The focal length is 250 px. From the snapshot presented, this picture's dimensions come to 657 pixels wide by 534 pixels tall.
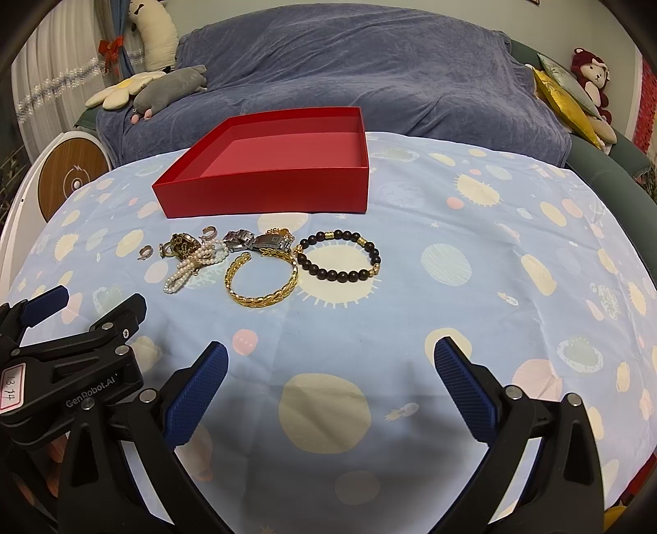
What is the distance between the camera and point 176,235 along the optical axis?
22.3 cm

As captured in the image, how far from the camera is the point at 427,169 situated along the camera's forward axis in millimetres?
303

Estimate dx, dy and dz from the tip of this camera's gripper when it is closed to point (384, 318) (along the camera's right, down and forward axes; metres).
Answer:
(0.038, 0.000, 0.041)

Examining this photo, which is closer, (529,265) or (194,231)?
(529,265)

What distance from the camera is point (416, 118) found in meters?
0.724

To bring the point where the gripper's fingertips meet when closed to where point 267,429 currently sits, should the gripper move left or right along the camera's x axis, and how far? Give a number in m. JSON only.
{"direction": "left", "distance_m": 0.036}

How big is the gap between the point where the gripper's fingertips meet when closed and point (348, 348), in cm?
3.4

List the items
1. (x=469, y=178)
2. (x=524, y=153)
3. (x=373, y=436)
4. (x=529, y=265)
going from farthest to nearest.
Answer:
(x=524, y=153) → (x=469, y=178) → (x=529, y=265) → (x=373, y=436)

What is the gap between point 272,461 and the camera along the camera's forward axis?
10.8 cm

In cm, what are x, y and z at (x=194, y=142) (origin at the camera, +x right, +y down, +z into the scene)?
(-54.3, -49.9, 82.7)

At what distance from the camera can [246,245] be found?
0.217m

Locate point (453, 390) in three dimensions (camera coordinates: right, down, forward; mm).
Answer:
(51, 51, 86)

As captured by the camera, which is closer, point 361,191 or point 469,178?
point 361,191

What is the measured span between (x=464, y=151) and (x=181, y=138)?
1009 mm

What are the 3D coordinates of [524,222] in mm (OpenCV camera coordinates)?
(240, -55, 238)

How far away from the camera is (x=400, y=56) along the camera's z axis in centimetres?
85.5

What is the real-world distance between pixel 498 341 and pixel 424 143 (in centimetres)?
35.5

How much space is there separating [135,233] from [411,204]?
13.14 inches

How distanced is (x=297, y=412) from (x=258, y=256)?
0.134 m

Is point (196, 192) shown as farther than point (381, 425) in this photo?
Yes

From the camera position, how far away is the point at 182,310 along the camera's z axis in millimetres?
177

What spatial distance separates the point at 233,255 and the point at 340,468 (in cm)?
18.8

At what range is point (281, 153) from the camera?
0.353m

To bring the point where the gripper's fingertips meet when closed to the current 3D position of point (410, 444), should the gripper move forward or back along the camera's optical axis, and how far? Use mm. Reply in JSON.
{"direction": "back", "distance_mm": 18}

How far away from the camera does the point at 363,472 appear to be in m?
0.103

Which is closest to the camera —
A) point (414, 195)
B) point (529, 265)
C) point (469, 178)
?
point (529, 265)

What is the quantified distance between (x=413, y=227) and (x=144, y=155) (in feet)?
3.950
